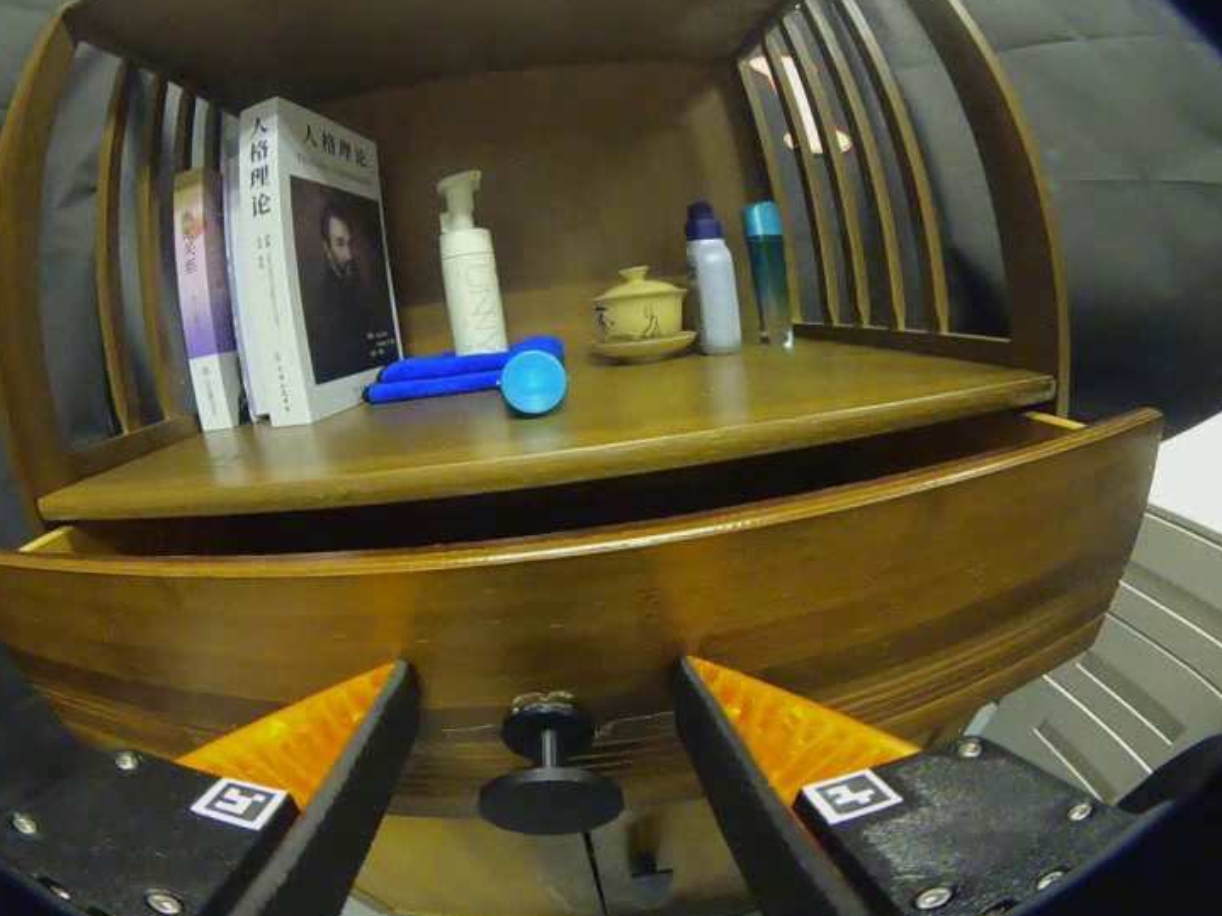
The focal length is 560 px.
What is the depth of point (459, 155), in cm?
49.0
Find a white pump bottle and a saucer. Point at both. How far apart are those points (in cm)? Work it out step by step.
White pump bottle: at (466, 243), depth ~ 41.0 cm
Saucer: at (639, 349), depth ~ 41.3 cm
Offset across the image ~ 16.5 cm
Depth offset = 41.3 - 41.0 = 0.3 cm
Distance = sqrt(offset across the image**2 + depth offset**2) = sqrt(16.5**2 + 0.3**2) = 16.5 cm
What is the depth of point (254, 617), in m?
0.14
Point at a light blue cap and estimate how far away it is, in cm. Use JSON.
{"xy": [534, 379], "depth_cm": 27.2}
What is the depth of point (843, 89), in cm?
28.7
